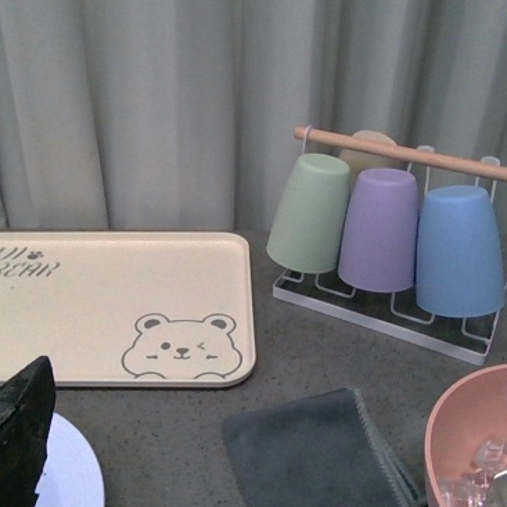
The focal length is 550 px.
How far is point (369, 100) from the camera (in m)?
0.699
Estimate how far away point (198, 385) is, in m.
0.507
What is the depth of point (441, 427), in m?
0.365
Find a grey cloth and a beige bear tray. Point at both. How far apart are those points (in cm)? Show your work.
Grey cloth: pixel (324, 482), depth ≈ 41.1 cm
Beige bear tray: pixel (128, 309), depth ≈ 61.4 cm
Difference in the image plane ≈ 21.1 cm
Depth difference = 61.4 - 41.1 = 20.3 cm
Total distance = √(difference in the image plane² + depth difference²) = √(21.1² + 20.3²) = 29.3 cm
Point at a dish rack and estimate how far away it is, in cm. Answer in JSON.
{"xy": [392, 315], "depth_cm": 59.2}
